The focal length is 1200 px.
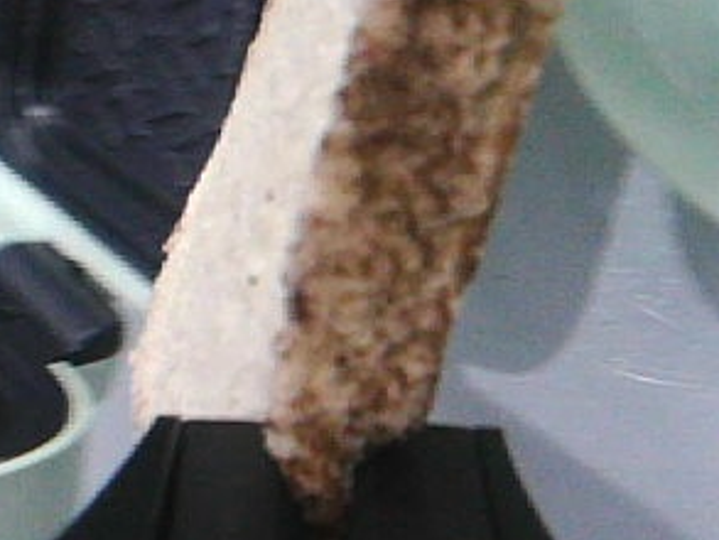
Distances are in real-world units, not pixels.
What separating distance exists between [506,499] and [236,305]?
0.118 feet

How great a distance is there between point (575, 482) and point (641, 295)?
4.5 centimetres

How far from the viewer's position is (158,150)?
29.1 cm

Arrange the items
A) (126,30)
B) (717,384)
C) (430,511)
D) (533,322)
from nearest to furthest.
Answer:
(430,511) < (717,384) < (533,322) < (126,30)

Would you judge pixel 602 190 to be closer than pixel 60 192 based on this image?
Yes

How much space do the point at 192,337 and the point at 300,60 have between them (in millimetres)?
39

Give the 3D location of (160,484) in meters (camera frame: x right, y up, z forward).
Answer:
(-0.016, -0.018, 0.099)

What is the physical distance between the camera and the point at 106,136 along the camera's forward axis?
0.309 metres

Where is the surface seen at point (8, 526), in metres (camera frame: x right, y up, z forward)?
(-0.070, -0.051, 0.240)

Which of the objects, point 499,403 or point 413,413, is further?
point 499,403

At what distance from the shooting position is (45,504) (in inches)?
9.67

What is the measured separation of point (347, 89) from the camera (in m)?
0.100

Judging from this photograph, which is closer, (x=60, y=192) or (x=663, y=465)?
(x=663, y=465)

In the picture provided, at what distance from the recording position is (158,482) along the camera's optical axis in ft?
0.327

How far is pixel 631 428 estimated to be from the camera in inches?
9.94

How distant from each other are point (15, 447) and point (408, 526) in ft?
0.540

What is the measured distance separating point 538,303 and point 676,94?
6.1cm

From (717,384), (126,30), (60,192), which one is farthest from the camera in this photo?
(60,192)

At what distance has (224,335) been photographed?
12.5cm

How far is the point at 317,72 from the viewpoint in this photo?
108mm

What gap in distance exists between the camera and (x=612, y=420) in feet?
0.841

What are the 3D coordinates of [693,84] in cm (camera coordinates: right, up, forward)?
(6.3, 3.5, 22.9)
